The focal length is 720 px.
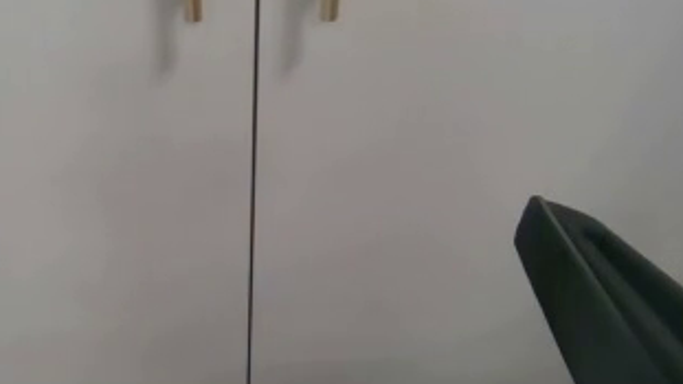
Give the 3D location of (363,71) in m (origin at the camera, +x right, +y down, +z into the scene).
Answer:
(0.012, -0.078, 0.493)

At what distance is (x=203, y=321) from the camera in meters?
0.619

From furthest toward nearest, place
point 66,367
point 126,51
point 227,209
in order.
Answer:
point 66,367, point 227,209, point 126,51

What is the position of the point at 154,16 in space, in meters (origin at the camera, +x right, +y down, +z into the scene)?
(-0.116, -0.110, 0.445)

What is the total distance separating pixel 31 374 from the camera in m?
0.630

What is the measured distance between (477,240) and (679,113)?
0.530 feet

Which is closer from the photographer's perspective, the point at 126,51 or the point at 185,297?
the point at 126,51

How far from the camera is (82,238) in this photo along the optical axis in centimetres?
54.2

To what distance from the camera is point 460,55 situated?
49.7cm

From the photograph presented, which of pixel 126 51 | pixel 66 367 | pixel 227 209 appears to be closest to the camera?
pixel 126 51

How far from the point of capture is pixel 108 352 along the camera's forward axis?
626mm

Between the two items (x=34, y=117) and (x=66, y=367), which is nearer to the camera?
(x=34, y=117)

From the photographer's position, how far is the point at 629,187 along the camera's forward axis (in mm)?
588

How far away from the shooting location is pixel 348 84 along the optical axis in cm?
49.6

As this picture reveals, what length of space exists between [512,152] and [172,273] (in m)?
0.277

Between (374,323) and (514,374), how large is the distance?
16.2 centimetres

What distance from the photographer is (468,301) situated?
0.645 metres

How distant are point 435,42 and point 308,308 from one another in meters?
0.255

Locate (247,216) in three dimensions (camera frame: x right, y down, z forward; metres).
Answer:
(-0.074, 0.019, 0.553)

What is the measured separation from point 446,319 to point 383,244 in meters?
0.112

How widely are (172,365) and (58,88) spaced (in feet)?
0.983

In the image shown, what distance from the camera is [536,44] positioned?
0.501 m
